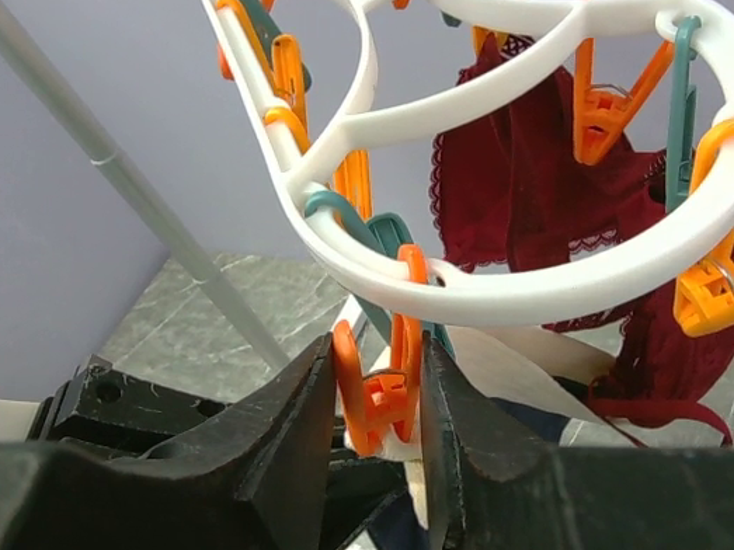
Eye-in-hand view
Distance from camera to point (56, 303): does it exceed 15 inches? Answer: Yes
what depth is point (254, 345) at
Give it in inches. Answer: Point (254, 345) sits about 22.4 inches away.
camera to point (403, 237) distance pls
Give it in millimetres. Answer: Looks like 156 millimetres.
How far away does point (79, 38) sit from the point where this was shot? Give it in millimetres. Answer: Approximately 687 millimetres.
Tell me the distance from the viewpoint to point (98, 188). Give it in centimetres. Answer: About 89.8 centimetres from the camera.
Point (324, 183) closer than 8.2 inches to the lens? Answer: Yes
